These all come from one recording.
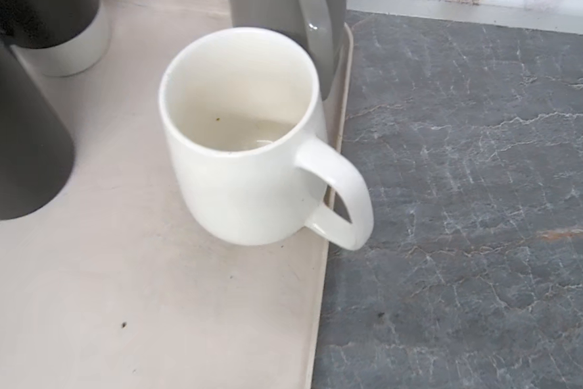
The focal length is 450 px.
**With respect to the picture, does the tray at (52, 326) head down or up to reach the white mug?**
up

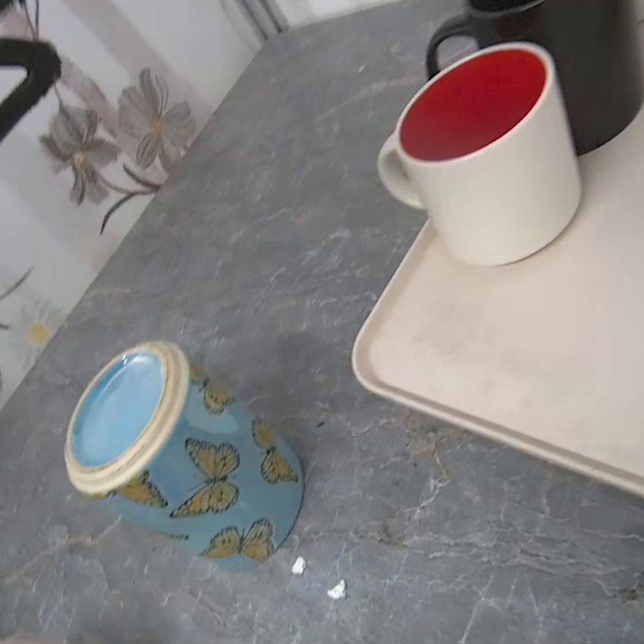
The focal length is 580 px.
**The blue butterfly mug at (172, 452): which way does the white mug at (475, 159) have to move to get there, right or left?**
left

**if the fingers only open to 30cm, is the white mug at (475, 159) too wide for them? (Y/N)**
N

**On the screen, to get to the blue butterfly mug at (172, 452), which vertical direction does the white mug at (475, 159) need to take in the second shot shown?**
down

